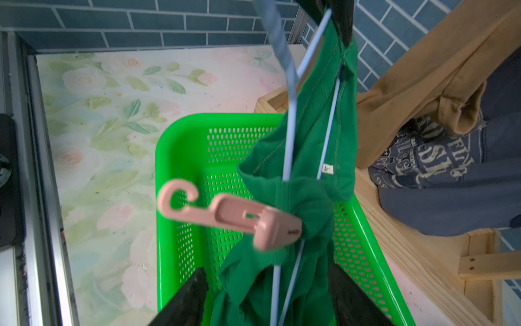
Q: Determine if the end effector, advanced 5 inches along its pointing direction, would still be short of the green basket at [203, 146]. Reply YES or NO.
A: YES
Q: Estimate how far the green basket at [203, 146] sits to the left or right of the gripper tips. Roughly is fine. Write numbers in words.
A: Left by four inches
